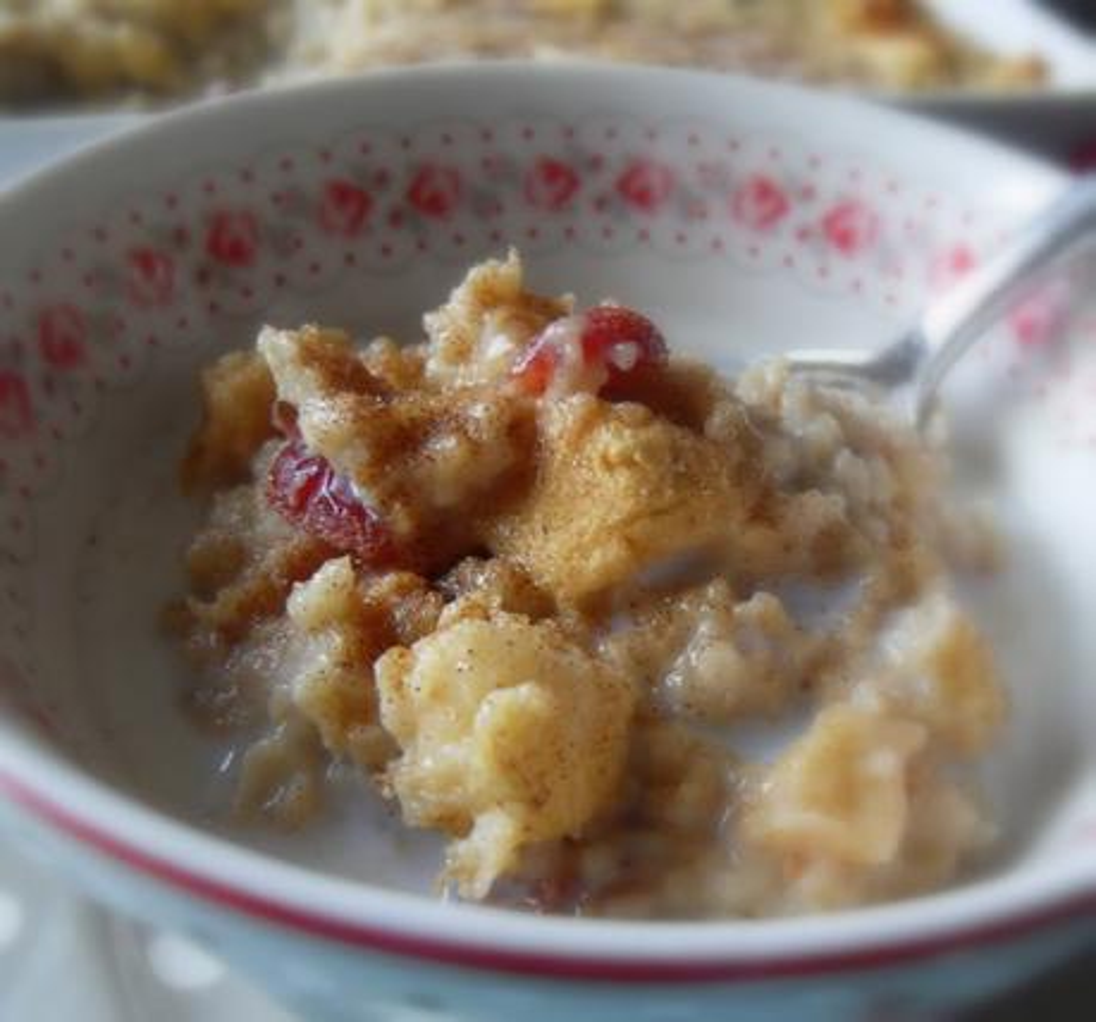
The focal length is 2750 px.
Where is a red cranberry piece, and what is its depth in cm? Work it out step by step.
Position in the image: (598, 349)
Edges: (514, 366), (665, 340)
Apparent size = sqrt((665 - 514)**2 + (366 - 340)**2) = 153 px
Real size ~ 1.5 cm
Depth = focal length * real size / apparent size = 2750 * 1.5 / 153 = 27.0 cm
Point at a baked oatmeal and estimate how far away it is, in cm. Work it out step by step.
Position in the image: (590, 612)
Edges: (189, 476), (992, 741)
Apparent size = sqrt((992 - 189)**2 + (741 - 476)**2) = 846 px
Real size ~ 8.2 cm
Depth = focal length * real size / apparent size = 2750 * 8.2 / 846 = 26.7 cm
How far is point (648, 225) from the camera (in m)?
0.336
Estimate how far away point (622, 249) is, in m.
0.336
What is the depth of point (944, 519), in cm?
30.0
